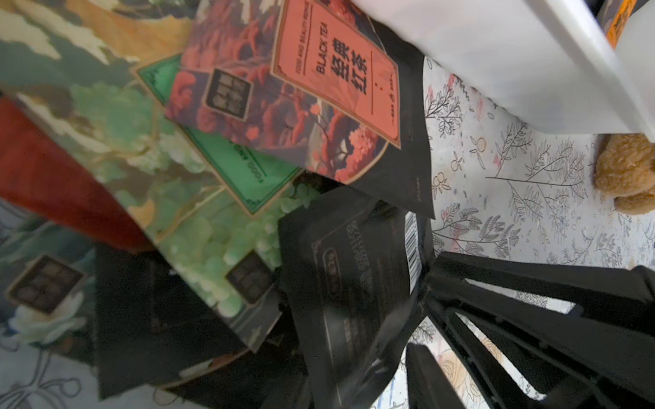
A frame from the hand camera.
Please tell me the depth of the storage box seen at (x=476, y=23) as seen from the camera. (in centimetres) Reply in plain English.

The storage box seen at (x=476, y=23) sits about 9.0 cm away.

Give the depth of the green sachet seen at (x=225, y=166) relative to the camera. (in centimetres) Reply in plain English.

Roughly 7.0 cm from the viewpoint.

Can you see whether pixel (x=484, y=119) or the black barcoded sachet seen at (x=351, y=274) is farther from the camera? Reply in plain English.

I think pixel (x=484, y=119).

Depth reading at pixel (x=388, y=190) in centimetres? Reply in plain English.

Looks like 9.8 cm.

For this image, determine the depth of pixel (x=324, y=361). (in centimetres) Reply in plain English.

Roughly 8.4 cm.

